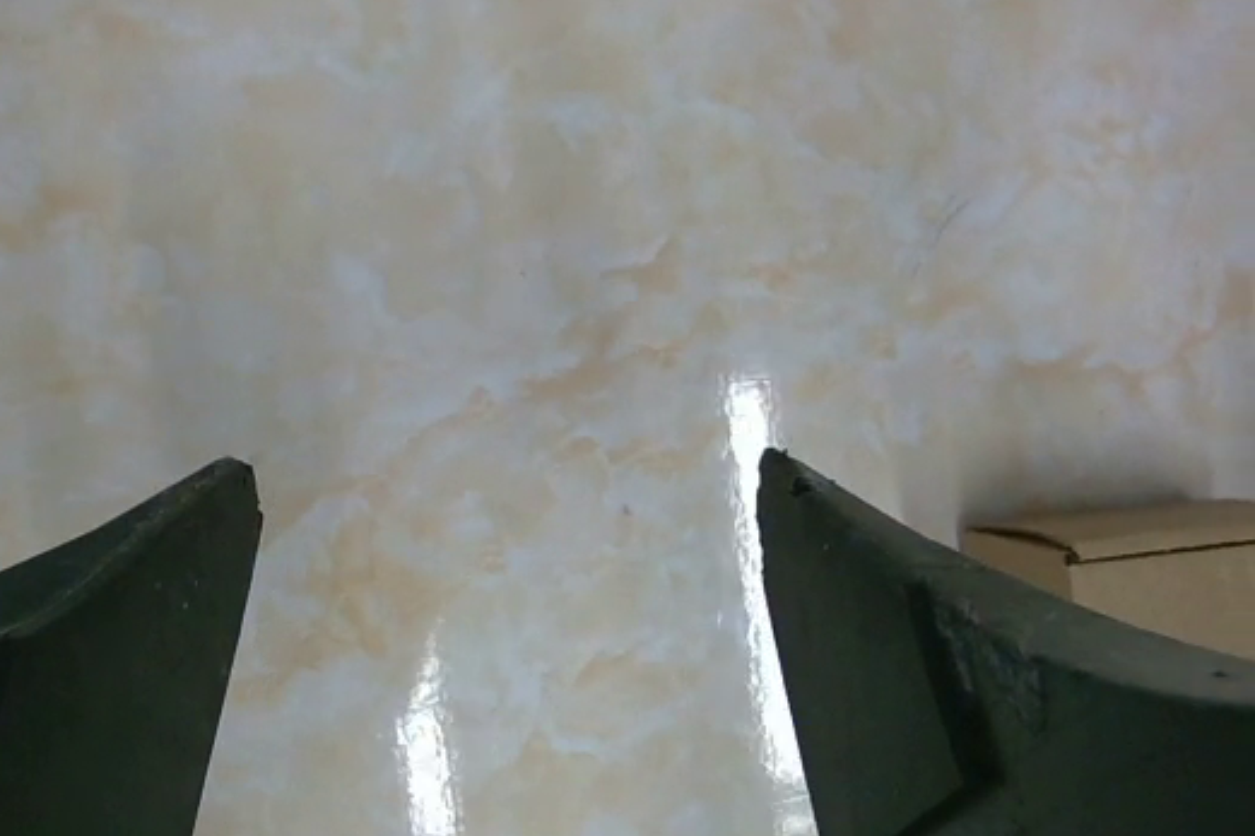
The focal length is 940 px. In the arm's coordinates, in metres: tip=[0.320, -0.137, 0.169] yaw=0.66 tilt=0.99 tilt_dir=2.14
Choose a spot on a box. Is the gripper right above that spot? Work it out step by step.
Box: at (1167, 569)
Spot straight below the gripper: (442, 472)
Error right in the image ≈ 0.205 m
Error up in the image ≈ -0.028 m
Image right, in the arm's axes = (cos(yaw), sin(yaw)) = (cos(0.66), sin(0.66)) = (0.790, 0.613)
Image up, in the arm's axes = (-sin(yaw), cos(yaw)) = (-0.613, 0.790)
Move = error right × image right + error up × image up = 0.205 × (0.790, 0.613) + (-0.028) × (-0.613, 0.790) = (0.179, 0.104) m
Target = tip + move = (0.320, -0.137) + (0.179, 0.104) = (0.499, -0.033) m
Distance to move = √(0.179² + 0.104²) = 0.207 m
Lined up (within 0.02 m)? 0.207 ≥ 0.02, so no
